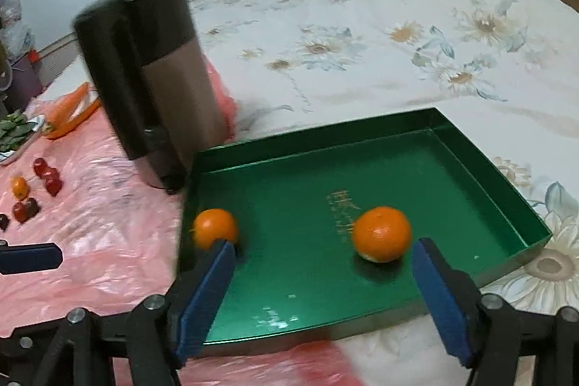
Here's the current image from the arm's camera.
<question>Which side border of the image, left or right, has more space between it and the bigger orange seen at x=382, y=234?</question>
<answer>left</answer>
<question>Reading the image from its left edge, does the bigger orange seen at x=382, y=234 come later than the smaller orange seen at x=215, y=228?</question>
<answer>yes</answer>
<question>Which half, bottom or top, does the green tray seen at x=472, y=152 occupy after the frame is given a three-quarter turn clockwise?</question>
<answer>top</answer>
